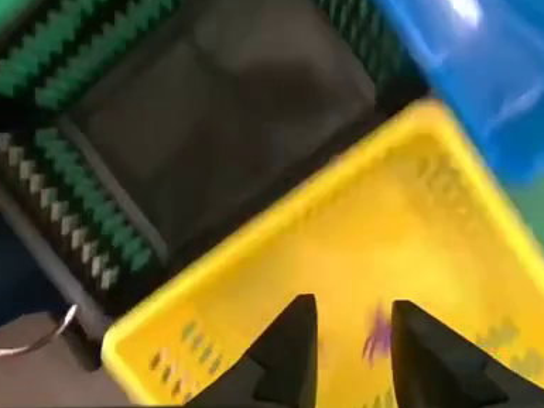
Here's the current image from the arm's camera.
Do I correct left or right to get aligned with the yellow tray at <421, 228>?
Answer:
right
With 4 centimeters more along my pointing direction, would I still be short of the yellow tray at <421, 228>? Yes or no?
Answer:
yes
